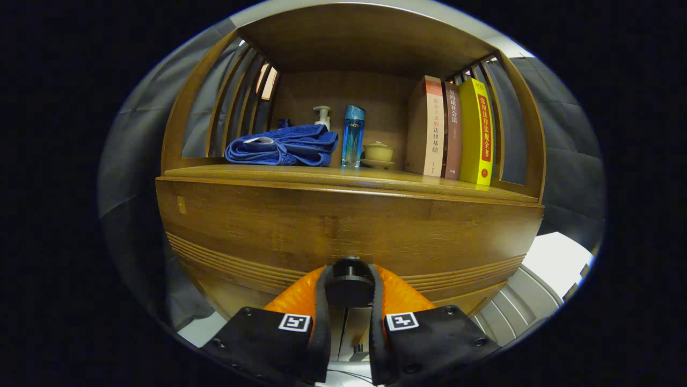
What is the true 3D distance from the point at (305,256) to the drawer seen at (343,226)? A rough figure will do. ~5 cm
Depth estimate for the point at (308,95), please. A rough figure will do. ~43 cm
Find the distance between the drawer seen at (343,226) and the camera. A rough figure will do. ~14 cm
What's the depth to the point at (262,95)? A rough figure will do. ~36 cm
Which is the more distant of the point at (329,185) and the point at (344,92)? the point at (344,92)
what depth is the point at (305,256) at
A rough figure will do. ~15 cm
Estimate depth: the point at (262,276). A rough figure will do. ~15 cm
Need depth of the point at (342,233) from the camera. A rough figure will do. ~14 cm
